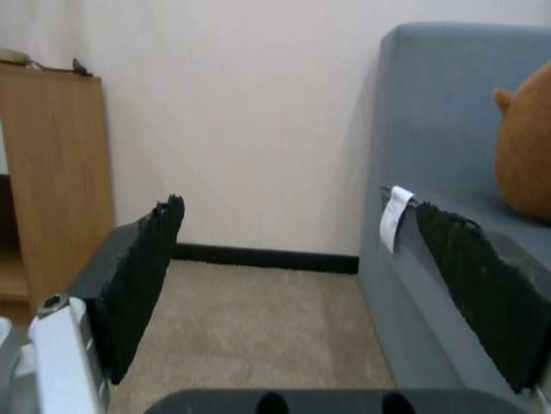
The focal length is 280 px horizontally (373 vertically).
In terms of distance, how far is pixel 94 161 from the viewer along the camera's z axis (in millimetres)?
823

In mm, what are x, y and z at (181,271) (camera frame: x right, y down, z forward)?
(-311, 155, 907)

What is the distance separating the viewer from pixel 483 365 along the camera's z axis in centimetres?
29.3

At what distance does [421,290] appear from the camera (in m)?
0.43

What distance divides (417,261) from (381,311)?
9.30 inches

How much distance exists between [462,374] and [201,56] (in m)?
0.84

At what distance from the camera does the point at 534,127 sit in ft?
1.34

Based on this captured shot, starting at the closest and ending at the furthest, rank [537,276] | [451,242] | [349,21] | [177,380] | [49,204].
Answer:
[537,276] → [451,242] → [177,380] → [49,204] → [349,21]

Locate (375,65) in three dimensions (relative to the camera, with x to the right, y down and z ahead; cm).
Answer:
(29.5, -32.0, 83.8)

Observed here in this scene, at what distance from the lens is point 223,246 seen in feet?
3.16

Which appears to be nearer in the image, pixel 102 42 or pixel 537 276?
pixel 537 276

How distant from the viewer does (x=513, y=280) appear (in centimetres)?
7.7

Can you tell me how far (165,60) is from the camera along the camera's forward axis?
2.794ft

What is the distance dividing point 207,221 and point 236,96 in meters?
0.32

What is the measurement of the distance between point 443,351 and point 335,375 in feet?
0.96

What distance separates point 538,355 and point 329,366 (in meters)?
0.61

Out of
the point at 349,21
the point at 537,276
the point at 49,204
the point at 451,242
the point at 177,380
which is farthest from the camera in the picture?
the point at 349,21

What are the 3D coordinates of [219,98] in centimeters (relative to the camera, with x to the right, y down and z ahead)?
(-17.8, -25.5, 87.0)

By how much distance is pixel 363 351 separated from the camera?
0.68 meters

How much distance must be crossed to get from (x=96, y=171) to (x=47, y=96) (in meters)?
0.21

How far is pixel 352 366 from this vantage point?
635mm

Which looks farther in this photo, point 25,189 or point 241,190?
point 241,190

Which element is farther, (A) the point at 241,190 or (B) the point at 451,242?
(A) the point at 241,190
